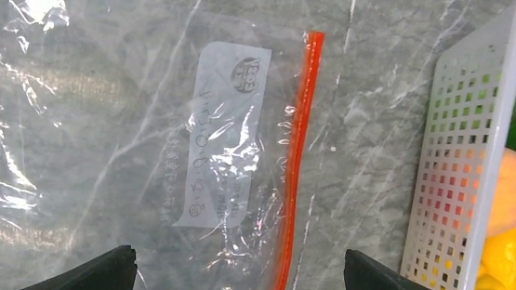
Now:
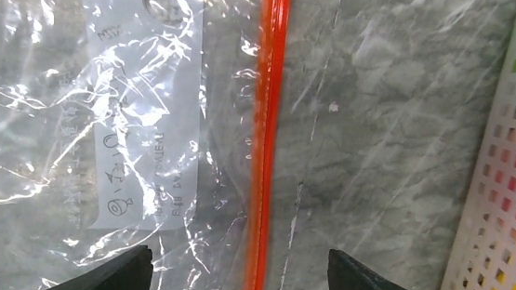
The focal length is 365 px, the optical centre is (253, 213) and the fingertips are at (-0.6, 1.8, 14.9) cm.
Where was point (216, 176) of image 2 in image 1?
[261, 190]
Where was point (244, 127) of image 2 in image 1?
[281, 158]
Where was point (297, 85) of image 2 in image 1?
[312, 134]
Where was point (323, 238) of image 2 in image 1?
[325, 236]
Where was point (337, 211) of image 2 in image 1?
[334, 217]
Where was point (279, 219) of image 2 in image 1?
[298, 222]
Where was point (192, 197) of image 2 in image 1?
[245, 204]
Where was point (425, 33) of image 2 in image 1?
[382, 108]
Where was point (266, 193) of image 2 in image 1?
[293, 203]
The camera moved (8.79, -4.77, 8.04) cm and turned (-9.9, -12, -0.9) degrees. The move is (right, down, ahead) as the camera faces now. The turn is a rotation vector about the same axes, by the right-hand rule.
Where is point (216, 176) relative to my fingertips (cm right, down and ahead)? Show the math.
Match in image 1: (261, 190)
Lens distortion: small
Without the rotation = (261, 190) rotated by (9.9, 12, 0.9) degrees = (341, 124)
Shift in x = 341 - 216 = 125 px
Pixels from centre = 341 - 253 = 88 px
Depth = (focal length * move right - pixels from centre * move ahead) / shift = (365 * 8.79 - 88 * 8.04) / 125 = (3208.35 - 707.52) / 125 = 2500.83 / 125 = 20.0 cm
Right of the camera = (x - centre x) * depth / focal length = (216 - 253) * 20.0 / 365 = -2.0 cm
Down from the camera = (y - centre y) * depth / focal length = (176 - 213) * 20.0 / 365 = -2.0 cm
Offset = (right, down, depth) - fingertips = (-2.0, -2.0, 20.0) - (-0.6, 1.8, 14.9) = (-1.4, -3.8, 5.1) cm
Would closing now pinch that exact spot? no
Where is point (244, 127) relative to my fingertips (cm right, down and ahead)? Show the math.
Match in image 1: (281, 158)
Lens distortion: small
Without the rotation = (281, 158) rotated by (9.9, 12, 0.9) degrees = (365, 88)
Shift in x = 365 - 244 = 121 px
Pixels from centre = 365 - 253 = 112 px
Depth = (focal length * move right - pixels from centre * move ahead) / shift = (365 * 8.79 - 112 * 8.04) / 121 = (3208.35 - 900.48) / 121 = 2307.87 / 121 = 19.1 cm
Right of the camera = (x - centre x) * depth / focal length = (244 - 253) * 19.1 / 365 = -0.5 cm
Down from the camera = (y - centre y) * depth / focal length = (127 - 213) * 19.1 / 365 = -4.5 cm
Offset = (right, down, depth) - fingertips = (-0.5, -4.5, 19.1) - (-0.6, 1.8, 14.9) = (0.1, -6.3, 4.2) cm
Would closing now pinch that exact spot? no
